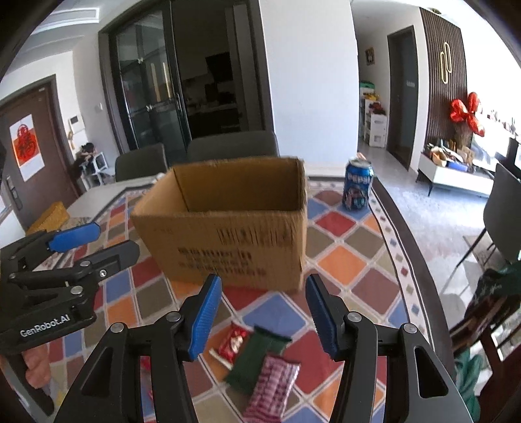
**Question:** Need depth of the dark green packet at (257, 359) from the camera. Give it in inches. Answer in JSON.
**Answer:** {"result_in": 7.9}

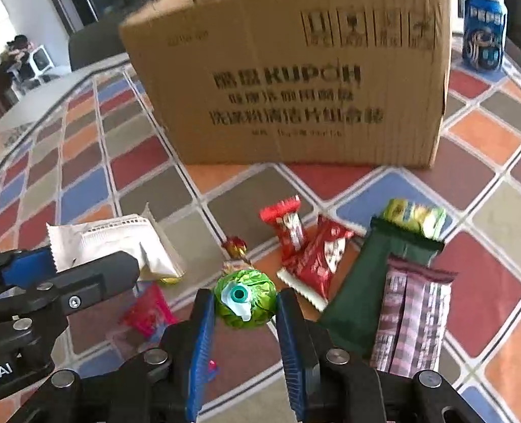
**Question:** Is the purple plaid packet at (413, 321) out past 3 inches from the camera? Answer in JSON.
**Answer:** {"result": true}

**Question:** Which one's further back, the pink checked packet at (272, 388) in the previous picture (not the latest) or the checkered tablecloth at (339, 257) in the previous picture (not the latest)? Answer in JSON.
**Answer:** {"result": "checkered tablecloth"}

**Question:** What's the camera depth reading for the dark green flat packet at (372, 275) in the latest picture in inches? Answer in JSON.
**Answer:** {"result_in": 6.8}

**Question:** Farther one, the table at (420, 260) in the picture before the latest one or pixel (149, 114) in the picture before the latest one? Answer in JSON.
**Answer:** {"result": "pixel (149, 114) in the picture before the latest one"}

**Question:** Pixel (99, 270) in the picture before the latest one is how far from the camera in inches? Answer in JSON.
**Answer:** {"result_in": 3.5}

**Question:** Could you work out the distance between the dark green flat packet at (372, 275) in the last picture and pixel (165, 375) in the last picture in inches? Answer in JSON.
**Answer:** {"result_in": 5.3}

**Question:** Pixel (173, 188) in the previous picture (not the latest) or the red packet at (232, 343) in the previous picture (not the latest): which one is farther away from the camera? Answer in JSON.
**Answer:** {"result": "pixel (173, 188) in the previous picture (not the latest)"}

